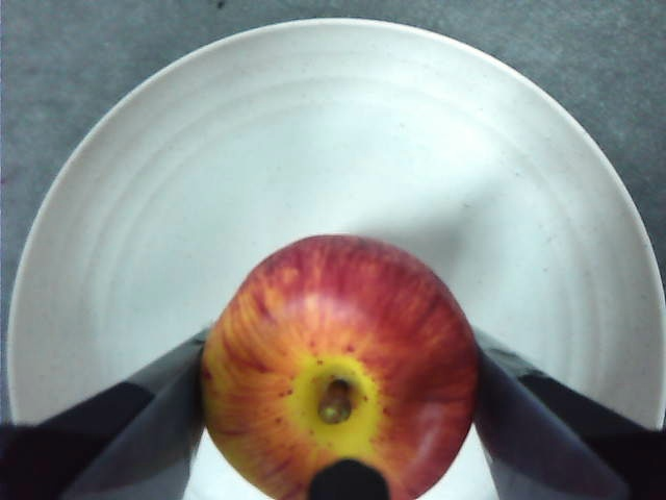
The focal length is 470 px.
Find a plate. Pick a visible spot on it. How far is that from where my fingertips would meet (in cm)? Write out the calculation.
Where the fingertips would meet: pixel (340, 338), depth: about 13.4 cm
Plate: pixel (343, 146), depth: about 17.5 cm
Forward = object depth - fingertip depth = 17.5 - 13.4 = 4.1 cm
Right of the fingertips: about 0.1 cm
Down from the fingertips: about -6.4 cm
Total distance = sqrt(forward^2 + right^2 + down^2) = sqrt(4.1^2 + 0.1^2 + (-6.4)^2) = 7.6 cm
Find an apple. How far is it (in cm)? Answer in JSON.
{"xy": [338, 359], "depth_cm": 9.8}
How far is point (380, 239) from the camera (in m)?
0.17
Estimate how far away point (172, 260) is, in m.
0.17
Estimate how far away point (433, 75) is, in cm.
15.5
